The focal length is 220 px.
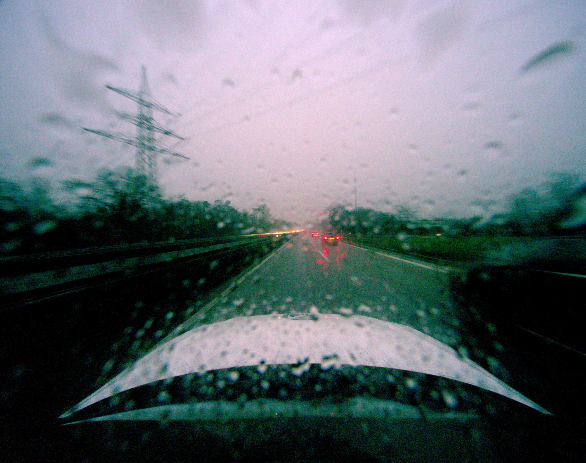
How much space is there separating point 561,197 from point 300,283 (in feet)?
171

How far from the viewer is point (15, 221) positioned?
29.6 metres

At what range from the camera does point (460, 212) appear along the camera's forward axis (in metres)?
13.0

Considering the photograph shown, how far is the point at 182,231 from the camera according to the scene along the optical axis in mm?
54336

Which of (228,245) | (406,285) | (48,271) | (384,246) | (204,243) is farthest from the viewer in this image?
(384,246)

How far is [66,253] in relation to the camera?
11.1ft

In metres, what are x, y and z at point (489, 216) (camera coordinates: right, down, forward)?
(10.80, -0.74, 12.32)

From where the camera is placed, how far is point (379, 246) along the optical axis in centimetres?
1904

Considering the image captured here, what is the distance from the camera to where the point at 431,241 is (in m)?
20.6

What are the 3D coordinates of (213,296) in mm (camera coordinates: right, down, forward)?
(-2025, 1607, 5345)

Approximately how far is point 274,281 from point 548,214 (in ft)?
170

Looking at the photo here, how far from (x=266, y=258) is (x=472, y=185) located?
1244 cm

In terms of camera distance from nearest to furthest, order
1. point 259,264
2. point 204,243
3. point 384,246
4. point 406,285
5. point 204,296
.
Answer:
point 204,296
point 406,285
point 204,243
point 259,264
point 384,246

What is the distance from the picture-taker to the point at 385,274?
767cm

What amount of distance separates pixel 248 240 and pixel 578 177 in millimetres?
50387

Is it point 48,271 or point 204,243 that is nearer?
point 48,271

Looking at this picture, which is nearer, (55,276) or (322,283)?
(55,276)

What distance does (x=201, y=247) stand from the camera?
26.4ft

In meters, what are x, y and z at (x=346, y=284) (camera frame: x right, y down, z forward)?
(1.40, 1.51, 6.20)

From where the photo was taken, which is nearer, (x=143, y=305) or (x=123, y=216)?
(x=143, y=305)

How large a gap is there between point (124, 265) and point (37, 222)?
1727 inches

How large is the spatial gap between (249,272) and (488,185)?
13643 millimetres

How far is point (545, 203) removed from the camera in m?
35.6
